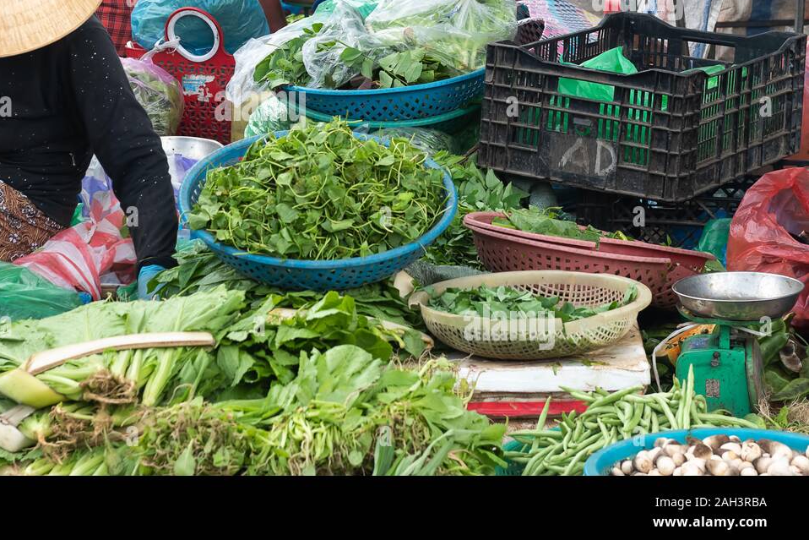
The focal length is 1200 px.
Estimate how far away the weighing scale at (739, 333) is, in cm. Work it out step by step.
Opposite edges: (738, 271), (738, 417)
Physical size ≈ 32.1 cm
Size in the image = 417 − 271 = 146 px
Depth = focal length × physical size ÷ size in the image = 1200 × 32.1 ÷ 146 = 263.8 cm
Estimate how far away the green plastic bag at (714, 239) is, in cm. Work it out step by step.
Opposite edges: (728, 217), (722, 266)
Physical size ≈ 13.4 cm
Size in the image = √((728 − 722)² + (266 − 217)²) = 49 px
Depth = focal length × physical size ÷ size in the image = 1200 × 13.4 ÷ 49 = 328.2 cm
